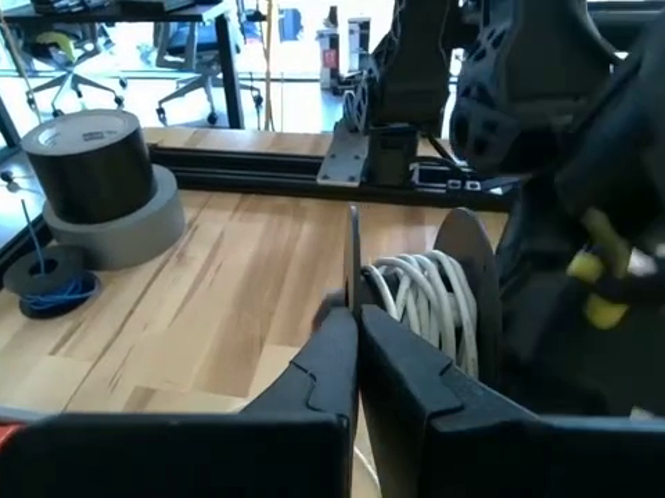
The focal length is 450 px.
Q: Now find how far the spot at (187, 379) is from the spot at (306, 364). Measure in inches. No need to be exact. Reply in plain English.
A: The distance separating the spot at (306, 364) and the spot at (187, 379) is roughly 12 in.
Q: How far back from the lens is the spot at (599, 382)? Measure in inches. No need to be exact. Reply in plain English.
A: In camera coordinates, the spot at (599, 382) has a depth of 6 in.
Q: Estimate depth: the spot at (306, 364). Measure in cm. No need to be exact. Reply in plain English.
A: Seen from the camera, the spot at (306, 364) lies at a depth of 7 cm.
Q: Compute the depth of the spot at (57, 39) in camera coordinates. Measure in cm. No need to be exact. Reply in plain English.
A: Relative to the camera, the spot at (57, 39) sits at a depth of 277 cm.
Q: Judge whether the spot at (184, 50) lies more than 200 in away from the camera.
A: no
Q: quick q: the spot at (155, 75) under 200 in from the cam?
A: yes
